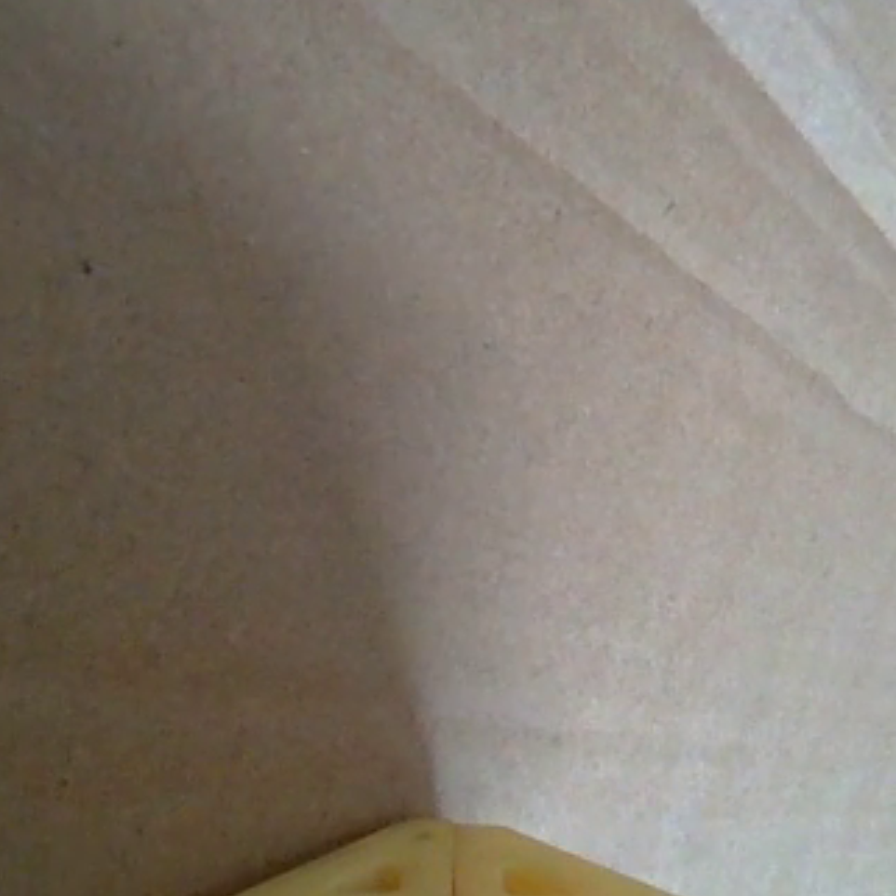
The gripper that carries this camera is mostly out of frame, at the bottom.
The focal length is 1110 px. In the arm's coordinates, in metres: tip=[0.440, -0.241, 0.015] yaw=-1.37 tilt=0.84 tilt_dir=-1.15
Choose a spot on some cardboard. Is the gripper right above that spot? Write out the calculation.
Cardboard: pixel (378, 305)
Spot straight below the gripper: (407, 859)
Offset right in the image ≈ -0.003 m
Offset up in the image ≈ 0.049 m
Image right, in the arm's axes = (cos(yaw), sin(yaw)) = (cos(-1.37), sin(-1.37)) = (0.199, -0.980)
Image up, in the arm's axes = (-sin(yaw), cos(yaw)) = (0.980, 0.199)
Move = offset right * image right + offset up * image up = -0.003 * (0.199, -0.980) + 0.049 * (0.980, 0.199) = (0.047, 0.013) m
Goal = tip + move = (0.440, -0.241) + (0.047, 0.013) = (0.487, -0.228) m
Length of the move = sqrt(0.047^2 + 0.013^2) = 0.049 m
Lined up (within 0.02 m)? 0.049 >= 0.02, so no
